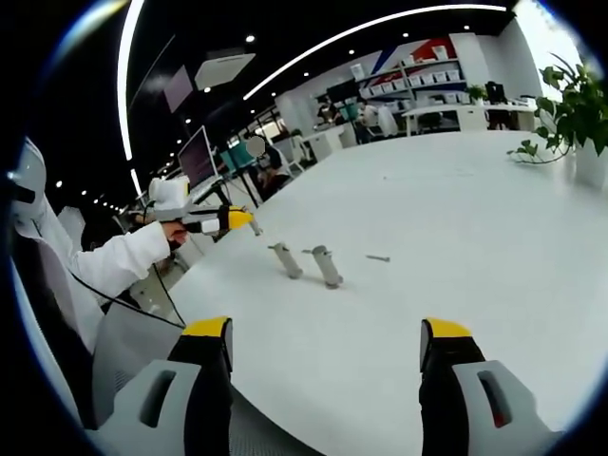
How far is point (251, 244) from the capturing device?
20.21 inches

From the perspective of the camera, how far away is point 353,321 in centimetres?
22.0

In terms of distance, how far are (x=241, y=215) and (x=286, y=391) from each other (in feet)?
0.941

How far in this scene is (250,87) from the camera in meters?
4.024

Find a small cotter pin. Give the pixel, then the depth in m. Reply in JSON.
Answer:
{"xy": [377, 257], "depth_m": 0.295}

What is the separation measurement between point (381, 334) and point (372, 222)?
9.09 inches

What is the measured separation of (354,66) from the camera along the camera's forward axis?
395.2 cm

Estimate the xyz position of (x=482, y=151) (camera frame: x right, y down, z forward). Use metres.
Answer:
(0.550, -0.273, 0.464)

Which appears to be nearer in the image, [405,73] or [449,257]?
[449,257]

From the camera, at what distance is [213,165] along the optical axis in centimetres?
70.9

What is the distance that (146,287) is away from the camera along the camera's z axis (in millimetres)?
2592

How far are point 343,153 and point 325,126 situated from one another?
12.874ft

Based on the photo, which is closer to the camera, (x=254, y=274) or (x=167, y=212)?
(x=167, y=212)

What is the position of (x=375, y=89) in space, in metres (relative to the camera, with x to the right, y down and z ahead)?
(1.537, -3.739, 4.140)

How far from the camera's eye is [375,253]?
30.6cm

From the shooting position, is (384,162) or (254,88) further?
(254,88)

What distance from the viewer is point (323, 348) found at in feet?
0.669

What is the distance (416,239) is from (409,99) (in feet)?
17.229
